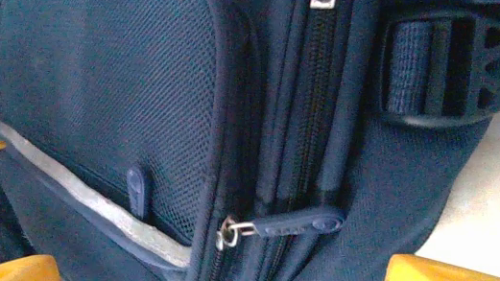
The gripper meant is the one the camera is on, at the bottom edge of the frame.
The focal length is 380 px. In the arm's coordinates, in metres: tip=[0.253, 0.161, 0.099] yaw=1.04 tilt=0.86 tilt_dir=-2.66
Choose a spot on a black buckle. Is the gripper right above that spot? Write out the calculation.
Black buckle: pixel (446, 75)
Where the gripper would land: (305, 239)
Offset right in the picture: about 0.036 m
Offset up in the picture: about 0.051 m
Picture right, in the arm's axes = (cos(yaw), sin(yaw)) = (cos(1.04), sin(1.04)) = (0.506, 0.862)
Picture up, in the arm's axes = (-sin(yaw), cos(yaw)) = (-0.862, 0.506)
Move = offset right * picture right + offset up * picture up = 0.036 * (0.506, 0.862) + 0.051 * (-0.862, 0.506) = (-0.026, 0.057) m
New position = tip + move = (0.253, 0.161) + (-0.026, 0.057) = (0.227, 0.218) m
Length of the move = sqrt((-0.026)^2 + 0.057^2) = 0.063 m
Lined up (within 0.02 m)? 0.063 >= 0.02, so no
